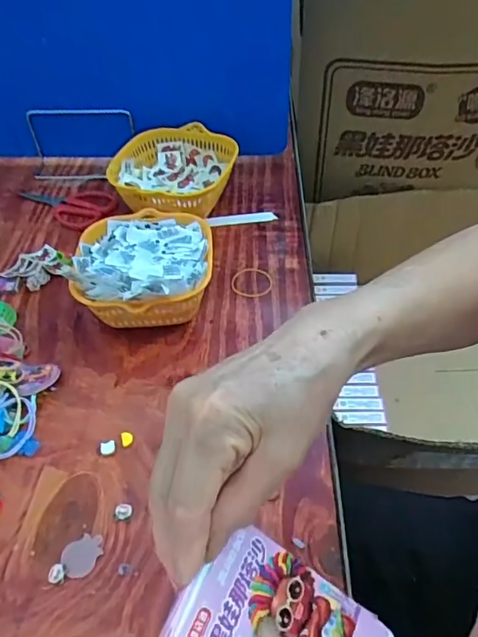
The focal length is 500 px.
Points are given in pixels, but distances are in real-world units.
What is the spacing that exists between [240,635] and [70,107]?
0.67 metres

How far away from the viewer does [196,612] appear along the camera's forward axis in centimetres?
23.0

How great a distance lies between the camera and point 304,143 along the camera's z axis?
799 millimetres

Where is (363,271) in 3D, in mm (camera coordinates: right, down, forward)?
(229, -86, 920)

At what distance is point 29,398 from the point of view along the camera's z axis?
1.469 feet

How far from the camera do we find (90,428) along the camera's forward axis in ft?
1.45

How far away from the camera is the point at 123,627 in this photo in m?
0.34

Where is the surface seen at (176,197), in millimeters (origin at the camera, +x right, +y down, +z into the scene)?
(-72, -139, 577)

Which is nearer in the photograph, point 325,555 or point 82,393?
point 325,555

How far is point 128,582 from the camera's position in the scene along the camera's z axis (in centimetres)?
35.5

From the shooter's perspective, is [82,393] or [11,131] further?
[11,131]

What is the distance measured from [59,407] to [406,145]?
2.080 ft

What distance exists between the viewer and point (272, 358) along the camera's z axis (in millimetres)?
247

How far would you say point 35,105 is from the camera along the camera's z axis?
68.4 centimetres

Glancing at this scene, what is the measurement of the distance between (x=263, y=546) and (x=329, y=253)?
684 mm

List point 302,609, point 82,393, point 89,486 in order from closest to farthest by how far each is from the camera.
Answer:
point 302,609, point 89,486, point 82,393

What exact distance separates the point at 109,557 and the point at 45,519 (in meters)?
0.06

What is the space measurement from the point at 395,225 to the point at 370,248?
58 mm

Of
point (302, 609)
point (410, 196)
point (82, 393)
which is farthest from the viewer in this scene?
point (410, 196)

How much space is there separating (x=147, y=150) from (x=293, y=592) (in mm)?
572

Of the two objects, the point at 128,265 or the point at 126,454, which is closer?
the point at 126,454

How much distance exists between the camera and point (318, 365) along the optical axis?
0.24 m

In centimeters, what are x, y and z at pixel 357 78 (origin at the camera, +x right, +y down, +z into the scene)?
(16.9, -34.2, 71.4)
